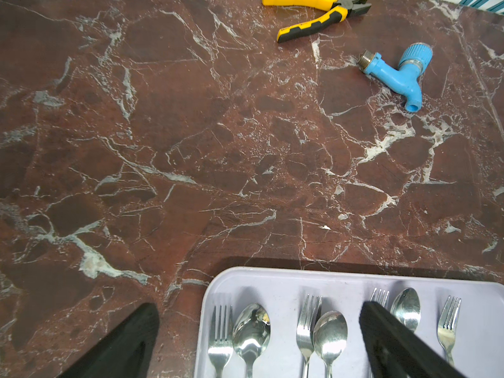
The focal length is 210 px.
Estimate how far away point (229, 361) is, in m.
0.206
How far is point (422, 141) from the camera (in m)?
0.313
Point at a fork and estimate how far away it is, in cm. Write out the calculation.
Location: (220, 335)
Edges: (208, 343), (232, 343)
Size in the image = 232 - 208 = 24 px
Actual size ≈ 2.2 cm
Distance = focal length * actual size / size in the image = 210 * 2.2 / 24 = 19.3 cm
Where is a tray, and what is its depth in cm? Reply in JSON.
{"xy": [493, 350], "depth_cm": 25.2}
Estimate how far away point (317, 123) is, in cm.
29.1
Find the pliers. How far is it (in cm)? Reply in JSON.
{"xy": [304, 28], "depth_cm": 30.7}
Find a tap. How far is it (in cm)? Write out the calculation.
Location: (400, 80)
Edges: (359, 65), (417, 77)
Size in the image = sqrt((417 - 359)^2 + (77 - 65)^2) = 59 px
Actual size ≈ 8.3 cm
Distance = focal length * actual size / size in the image = 210 * 8.3 / 59 = 29.5 cm
